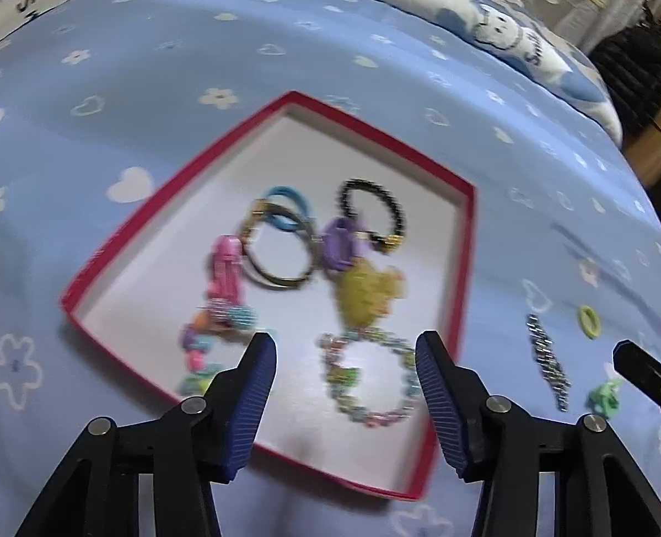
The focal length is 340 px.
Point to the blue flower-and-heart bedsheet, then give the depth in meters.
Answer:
[119,58], 0.310 meters

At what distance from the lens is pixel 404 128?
0.375 m

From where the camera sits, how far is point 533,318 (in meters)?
0.277

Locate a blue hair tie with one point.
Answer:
(304, 206)

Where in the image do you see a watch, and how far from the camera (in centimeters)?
(279, 256), 23.1 centimeters

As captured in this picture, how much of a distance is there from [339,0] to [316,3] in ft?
0.317

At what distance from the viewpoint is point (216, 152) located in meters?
0.239

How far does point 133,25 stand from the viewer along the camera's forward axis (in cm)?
35.8

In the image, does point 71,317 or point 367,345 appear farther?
point 367,345

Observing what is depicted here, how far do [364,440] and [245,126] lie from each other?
25.1 centimetres

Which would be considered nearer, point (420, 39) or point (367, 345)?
point (367, 345)

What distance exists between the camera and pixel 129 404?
0.484 ft

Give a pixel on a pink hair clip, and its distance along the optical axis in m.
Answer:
(224, 267), 0.201 m

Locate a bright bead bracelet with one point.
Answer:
[199,350]

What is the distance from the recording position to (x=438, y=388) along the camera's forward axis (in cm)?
9.2

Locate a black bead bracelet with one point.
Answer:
(372, 212)

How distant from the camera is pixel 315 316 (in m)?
0.214

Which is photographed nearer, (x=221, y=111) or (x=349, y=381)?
(x=349, y=381)

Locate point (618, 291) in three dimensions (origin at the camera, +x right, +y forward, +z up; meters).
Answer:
(0.413, 0.359, -0.039)

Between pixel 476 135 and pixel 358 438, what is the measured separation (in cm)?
42.6

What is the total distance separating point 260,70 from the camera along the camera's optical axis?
360 millimetres

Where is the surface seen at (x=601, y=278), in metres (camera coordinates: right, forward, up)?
(0.371, 0.359, -0.018)

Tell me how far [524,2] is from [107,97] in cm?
168.7
